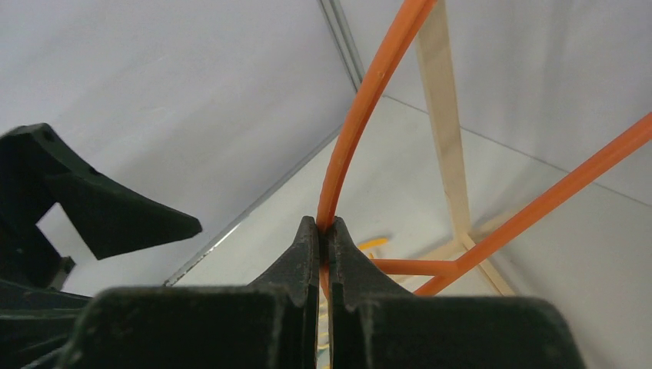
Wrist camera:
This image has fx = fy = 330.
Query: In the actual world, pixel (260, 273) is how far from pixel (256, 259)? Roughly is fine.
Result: Somewhere around 3 cm.
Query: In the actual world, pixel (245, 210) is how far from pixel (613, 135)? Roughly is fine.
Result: Somewhere around 70 cm.
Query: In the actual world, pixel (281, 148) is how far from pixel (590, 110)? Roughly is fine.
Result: Somewhere around 58 cm.
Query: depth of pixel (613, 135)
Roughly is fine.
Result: Estimated at 42 cm.
